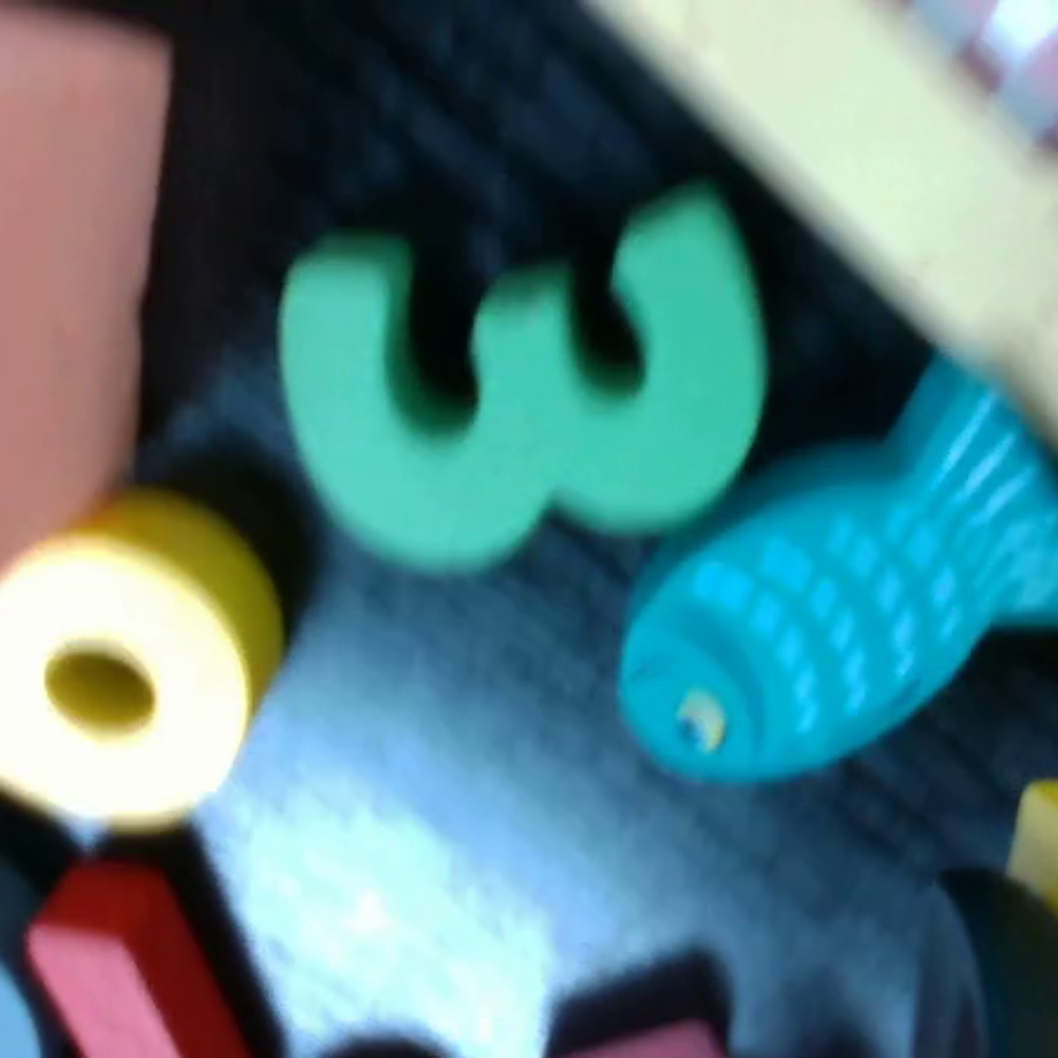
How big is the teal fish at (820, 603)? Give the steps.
Actual size ~ 3.7 cm
Edge pixels: (625, 717), (1051, 470)
Size in the image = sqrt((1051 - 625)**2 + (717 - 470)**2) = 492 px
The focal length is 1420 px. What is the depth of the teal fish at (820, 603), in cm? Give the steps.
Distance = focal length * actual size / size in the image = 1420 * 3.7 / 492 = 10.7 cm
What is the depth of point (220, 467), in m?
0.12
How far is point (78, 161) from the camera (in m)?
0.10
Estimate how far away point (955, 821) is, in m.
0.13
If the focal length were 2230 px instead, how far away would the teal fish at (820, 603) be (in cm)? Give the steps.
Distance = focal length * actual size / size in the image = 2230 * 3.7 / 492 = 16.8 cm
